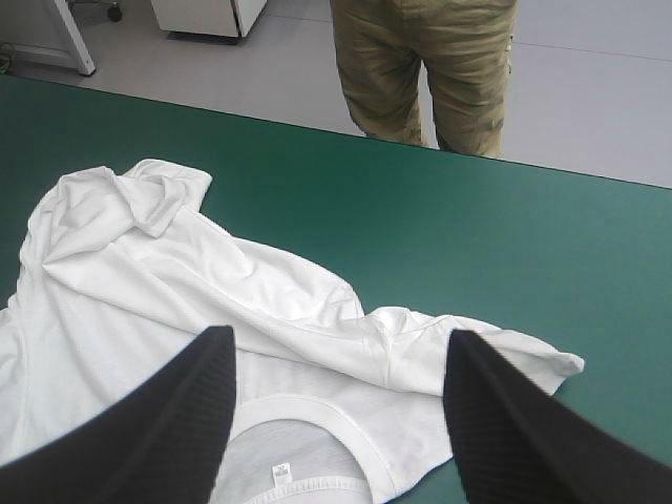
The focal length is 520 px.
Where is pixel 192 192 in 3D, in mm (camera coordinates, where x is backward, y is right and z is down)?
(-645, -176, -43)

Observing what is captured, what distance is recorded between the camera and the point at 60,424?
48.7 centimetres

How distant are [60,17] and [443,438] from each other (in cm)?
230.7

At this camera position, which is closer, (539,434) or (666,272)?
(539,434)

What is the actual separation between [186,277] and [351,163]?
10.42 inches

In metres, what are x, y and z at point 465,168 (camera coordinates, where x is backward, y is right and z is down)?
(-0.675, 0.170, -0.077)

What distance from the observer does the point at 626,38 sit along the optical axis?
208.5cm

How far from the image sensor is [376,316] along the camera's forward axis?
1.716 feet

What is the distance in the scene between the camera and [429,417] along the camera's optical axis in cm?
47.6

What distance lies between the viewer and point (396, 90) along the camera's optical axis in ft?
3.638

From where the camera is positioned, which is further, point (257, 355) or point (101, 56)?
point (101, 56)

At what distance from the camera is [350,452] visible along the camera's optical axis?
18.00 inches

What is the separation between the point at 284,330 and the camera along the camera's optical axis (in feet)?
1.697

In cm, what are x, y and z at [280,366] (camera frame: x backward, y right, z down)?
(-51.3, -5.3, 13.8)

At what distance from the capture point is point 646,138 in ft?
5.639

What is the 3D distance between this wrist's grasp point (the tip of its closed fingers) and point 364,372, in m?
0.379

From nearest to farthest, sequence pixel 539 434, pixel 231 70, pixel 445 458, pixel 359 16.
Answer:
1. pixel 539 434
2. pixel 445 458
3. pixel 359 16
4. pixel 231 70

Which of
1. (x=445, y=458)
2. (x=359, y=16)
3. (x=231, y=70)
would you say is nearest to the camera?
(x=445, y=458)

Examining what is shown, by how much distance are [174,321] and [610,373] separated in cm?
43.2

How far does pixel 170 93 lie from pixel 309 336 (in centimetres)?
190.2

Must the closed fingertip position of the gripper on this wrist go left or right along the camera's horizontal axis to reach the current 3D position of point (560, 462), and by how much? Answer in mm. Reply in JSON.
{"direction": "right", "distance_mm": 29}

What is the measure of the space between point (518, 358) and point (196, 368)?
43.9cm

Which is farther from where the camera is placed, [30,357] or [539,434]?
[30,357]

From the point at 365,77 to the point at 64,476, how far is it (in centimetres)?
106.7

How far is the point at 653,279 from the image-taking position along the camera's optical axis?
55.6 centimetres

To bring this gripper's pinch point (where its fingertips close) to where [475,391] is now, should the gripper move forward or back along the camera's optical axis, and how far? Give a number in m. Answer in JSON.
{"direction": "back", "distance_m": 0.023}

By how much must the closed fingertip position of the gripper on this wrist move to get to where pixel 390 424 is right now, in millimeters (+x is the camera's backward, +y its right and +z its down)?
(-351, 49, 147)
